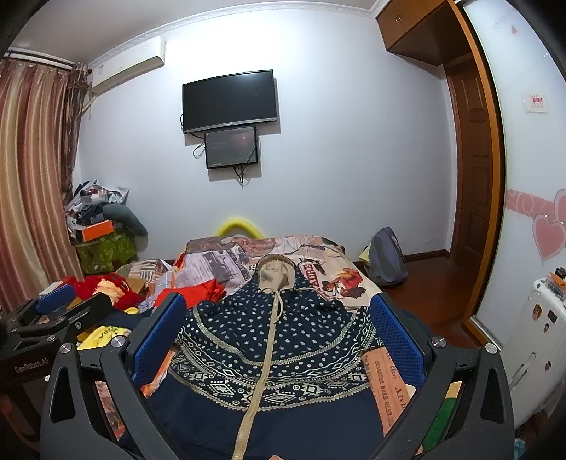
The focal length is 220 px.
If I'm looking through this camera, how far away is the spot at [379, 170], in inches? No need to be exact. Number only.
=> 63
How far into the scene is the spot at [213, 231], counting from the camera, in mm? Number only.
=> 1733
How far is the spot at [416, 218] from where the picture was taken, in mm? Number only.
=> 1720
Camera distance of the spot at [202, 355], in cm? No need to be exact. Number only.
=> 41
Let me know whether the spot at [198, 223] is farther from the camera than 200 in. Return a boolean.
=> False
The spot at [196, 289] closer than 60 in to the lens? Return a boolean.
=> True
